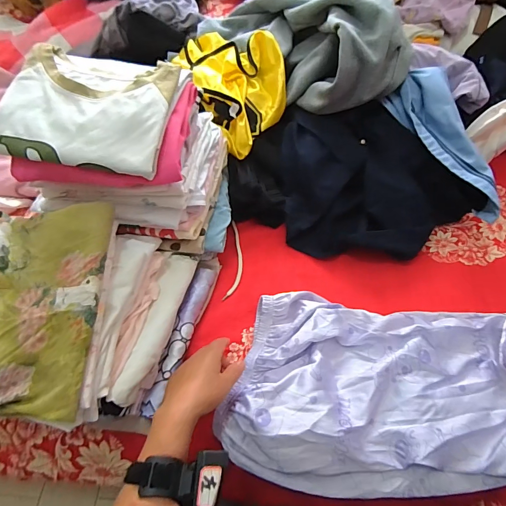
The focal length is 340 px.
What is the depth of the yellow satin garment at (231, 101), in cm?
69.0
